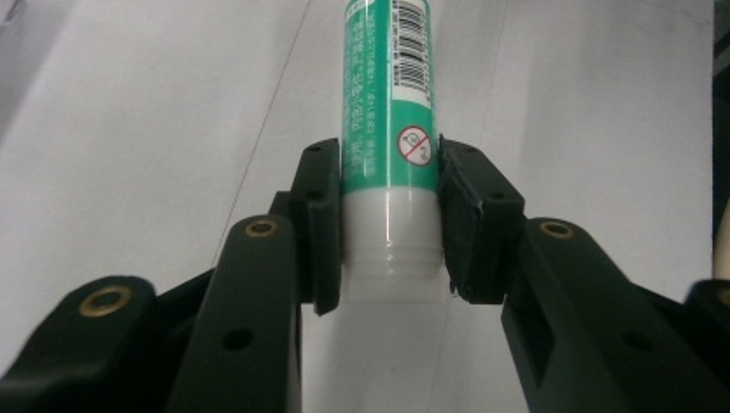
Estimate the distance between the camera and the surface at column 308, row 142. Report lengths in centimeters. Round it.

About 16 cm

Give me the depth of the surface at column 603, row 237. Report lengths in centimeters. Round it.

About 16 cm

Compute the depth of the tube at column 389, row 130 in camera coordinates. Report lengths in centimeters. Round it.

About 9 cm

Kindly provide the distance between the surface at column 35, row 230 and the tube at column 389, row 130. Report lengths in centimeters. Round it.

About 14 cm

